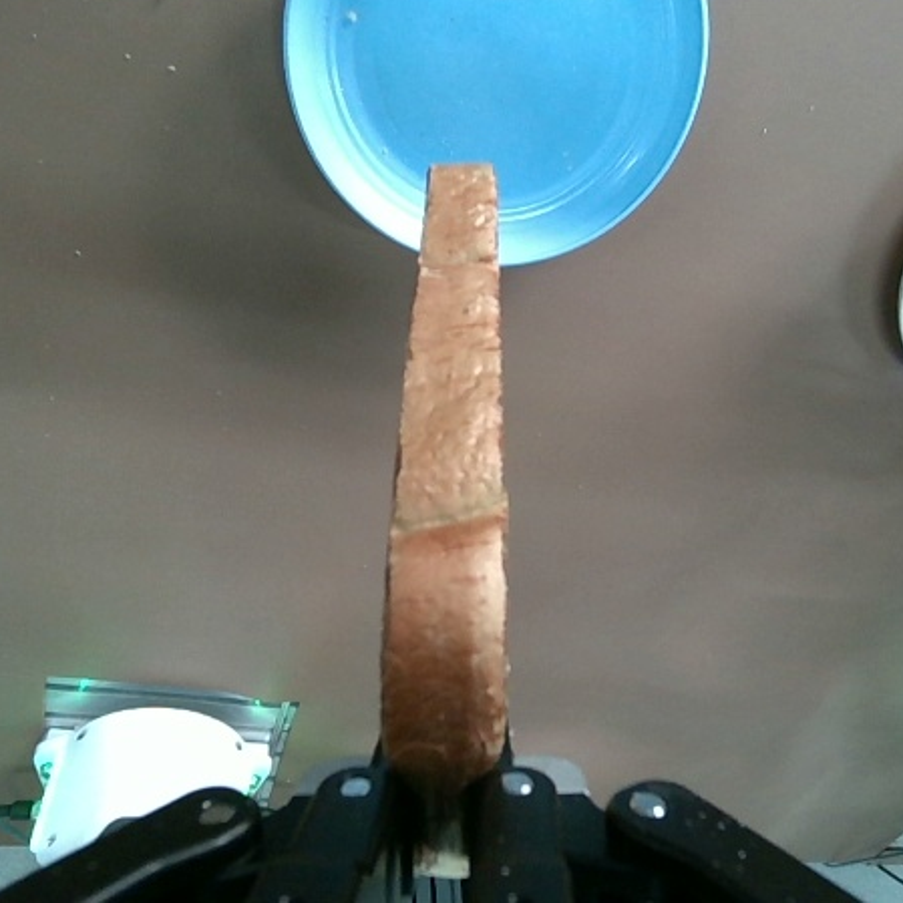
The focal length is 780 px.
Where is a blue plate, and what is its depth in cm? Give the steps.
Location: (544, 59)
Opposite edges: (292, 101), (698, 101)
Size in pixels = 698 - 292 = 406 px
Actual size ≈ 19.5 cm
Distance from the camera = focal length × actual size / size in pixels = 780 × 19.5 / 406 = 37.5 cm
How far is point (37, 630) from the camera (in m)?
0.564
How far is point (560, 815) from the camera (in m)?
0.112
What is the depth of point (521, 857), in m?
0.092
